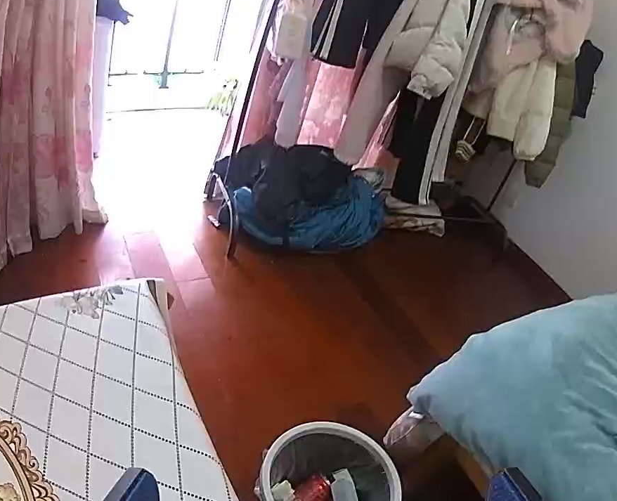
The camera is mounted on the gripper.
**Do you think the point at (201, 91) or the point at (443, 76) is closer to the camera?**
The point at (443, 76)

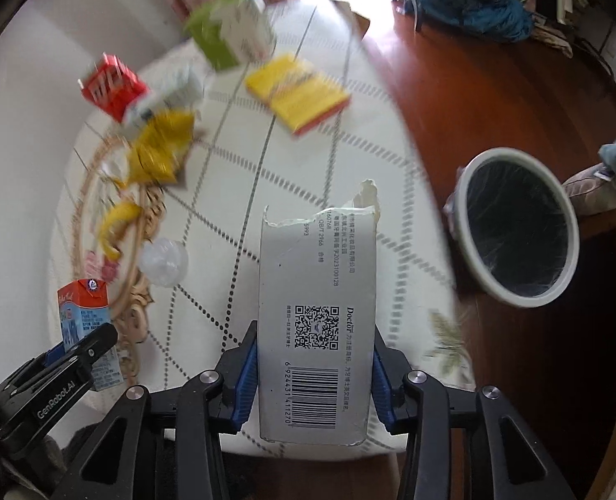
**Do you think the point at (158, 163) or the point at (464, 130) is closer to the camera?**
The point at (158, 163)

